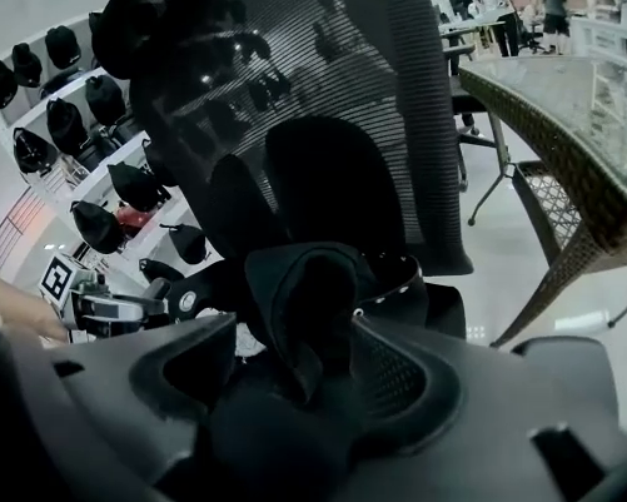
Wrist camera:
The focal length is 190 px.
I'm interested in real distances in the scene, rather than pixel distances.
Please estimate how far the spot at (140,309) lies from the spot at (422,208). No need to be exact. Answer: 36 cm
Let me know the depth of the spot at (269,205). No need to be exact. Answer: 26 cm
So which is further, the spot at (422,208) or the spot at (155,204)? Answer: The spot at (155,204)
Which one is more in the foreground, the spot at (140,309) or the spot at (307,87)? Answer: The spot at (307,87)
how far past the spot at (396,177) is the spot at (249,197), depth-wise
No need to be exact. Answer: 9 cm
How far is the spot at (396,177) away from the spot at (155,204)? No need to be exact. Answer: 95 cm
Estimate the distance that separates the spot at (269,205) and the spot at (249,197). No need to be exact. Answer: 4 cm
